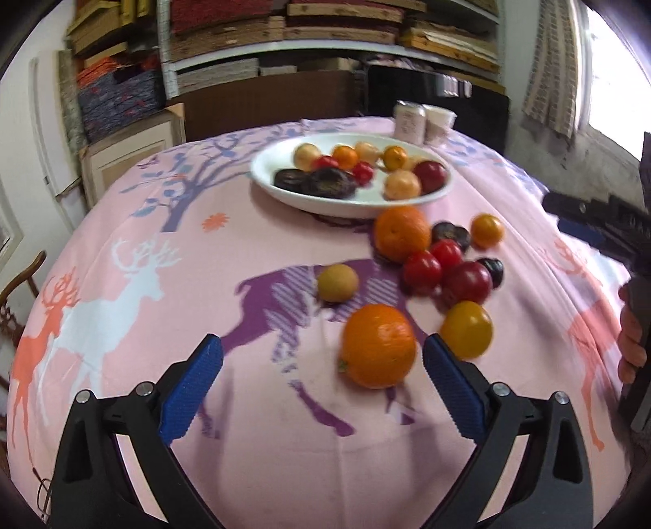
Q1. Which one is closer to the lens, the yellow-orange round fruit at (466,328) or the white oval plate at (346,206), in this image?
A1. The yellow-orange round fruit, I think.

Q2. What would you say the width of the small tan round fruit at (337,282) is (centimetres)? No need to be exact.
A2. Roughly 3 centimetres.

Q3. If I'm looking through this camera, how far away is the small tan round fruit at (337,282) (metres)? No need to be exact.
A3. Roughly 0.17 metres from the viewpoint.

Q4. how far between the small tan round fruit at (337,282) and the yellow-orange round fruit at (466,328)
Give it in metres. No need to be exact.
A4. I get 0.09 metres.

